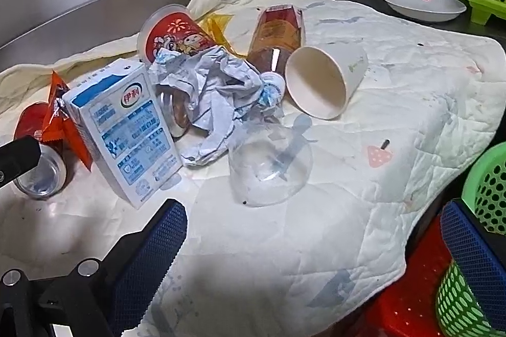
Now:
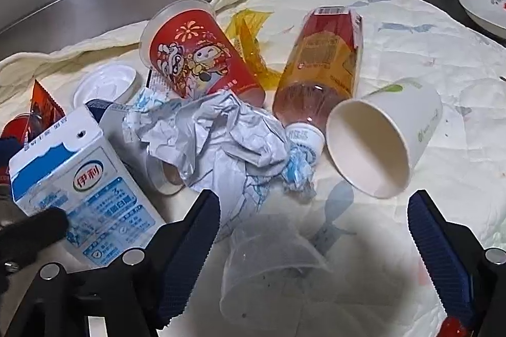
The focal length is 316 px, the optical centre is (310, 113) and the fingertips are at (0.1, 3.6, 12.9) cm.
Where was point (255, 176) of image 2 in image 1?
[240, 108]
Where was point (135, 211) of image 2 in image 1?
[157, 133]
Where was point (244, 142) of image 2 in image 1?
[234, 74]
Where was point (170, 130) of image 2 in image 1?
[181, 75]
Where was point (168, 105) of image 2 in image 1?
[178, 59]
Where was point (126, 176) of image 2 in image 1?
[155, 101]
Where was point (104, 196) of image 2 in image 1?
[139, 115]
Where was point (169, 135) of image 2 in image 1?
[181, 76]
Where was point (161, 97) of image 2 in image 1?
[174, 53]
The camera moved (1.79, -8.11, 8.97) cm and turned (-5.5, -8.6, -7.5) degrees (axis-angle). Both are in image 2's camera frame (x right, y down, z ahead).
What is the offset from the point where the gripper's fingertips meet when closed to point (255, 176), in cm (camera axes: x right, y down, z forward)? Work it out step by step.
Match in image 1: (240, 108)
Lens distortion: small
Without the rotation = (240, 108) rotated by (5.5, 8.6, 7.5) degrees = (291, 72)
Disparity in y = 72 - 176 = -104 px
Pixels from centre = 72 - 113 = -41 px
Depth = (focal length * move down - pixels from centre * move ahead) / disparity = (316 * (-8.11) - (-41) * 8.97) / (-104) = (-2562.76 - (-367.77)) / (-104) = -2194.99 / (-104) = 21.1 cm
Right of the camera = (x - centre x) * depth / focal length = (255 - 310) * 21.1 / 316 = -3.7 cm
Down from the camera = (y - centre y) * depth / focal length = (176 - 113) * 21.1 / 316 = 4.2 cm
Offset = (right, down, depth) - fingertips = (-3.7, 4.2, 21.1) - (0.1, 3.6, 12.9) = (-3.8, 0.6, 8.2) cm
Is that point where the fingertips would close? no
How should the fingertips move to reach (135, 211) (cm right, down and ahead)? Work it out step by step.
Match in image 1: (157, 133)
Lens distortion: too large to triangulate
Depth ≈ 16.3 cm
Right of the camera ≈ -10.6 cm
Down from the camera ≈ 5.9 cm
Offset = (right, down, depth) - fingertips = (-10.6, 5.9, 16.3) - (0.1, 3.6, 12.9) = (-10.7, 2.3, 3.4) cm
Is that point where the fingertips would close? no
